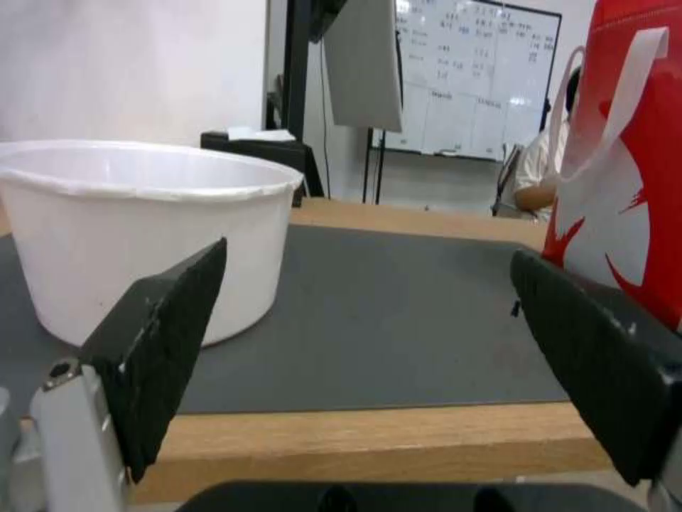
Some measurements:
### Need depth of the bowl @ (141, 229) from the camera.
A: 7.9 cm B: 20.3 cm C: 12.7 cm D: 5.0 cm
B

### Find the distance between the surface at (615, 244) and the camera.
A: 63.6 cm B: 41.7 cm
B

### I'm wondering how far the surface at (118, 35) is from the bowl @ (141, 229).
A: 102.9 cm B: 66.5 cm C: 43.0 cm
B

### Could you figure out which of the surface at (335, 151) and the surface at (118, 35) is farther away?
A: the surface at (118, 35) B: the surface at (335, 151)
B

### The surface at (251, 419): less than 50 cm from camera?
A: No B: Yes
B

